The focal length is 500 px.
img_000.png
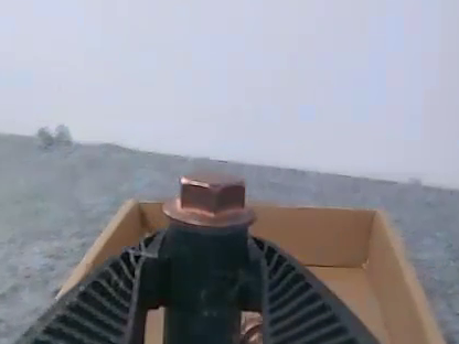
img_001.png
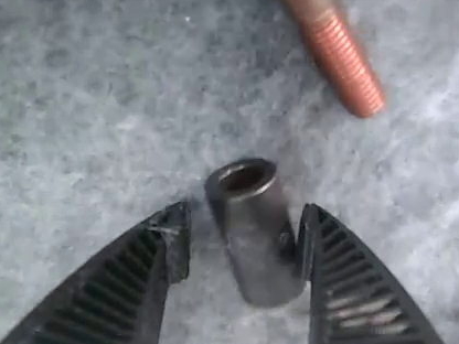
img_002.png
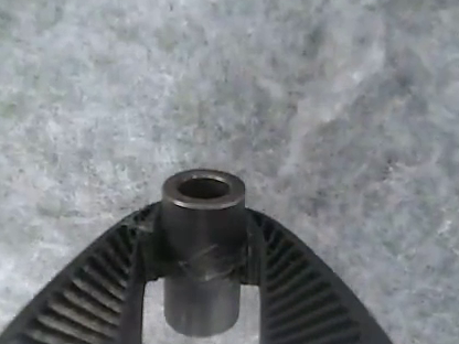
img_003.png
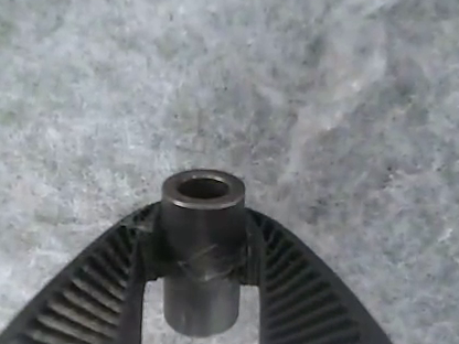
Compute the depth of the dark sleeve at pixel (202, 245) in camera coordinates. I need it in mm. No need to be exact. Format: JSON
{"value_mm": 110}

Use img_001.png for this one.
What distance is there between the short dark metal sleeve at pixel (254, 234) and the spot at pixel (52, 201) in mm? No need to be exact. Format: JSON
{"value_mm": 52}

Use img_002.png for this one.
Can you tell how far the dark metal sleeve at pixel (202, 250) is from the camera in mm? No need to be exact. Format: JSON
{"value_mm": 111}

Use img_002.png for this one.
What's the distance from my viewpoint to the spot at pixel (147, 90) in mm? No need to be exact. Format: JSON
{"value_mm": 132}

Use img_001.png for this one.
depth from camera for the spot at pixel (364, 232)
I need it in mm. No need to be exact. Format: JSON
{"value_mm": 140}

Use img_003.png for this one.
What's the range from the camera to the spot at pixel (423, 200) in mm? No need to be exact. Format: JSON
{"value_mm": 136}

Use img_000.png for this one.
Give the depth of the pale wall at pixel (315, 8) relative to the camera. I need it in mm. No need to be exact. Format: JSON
{"value_mm": 422}

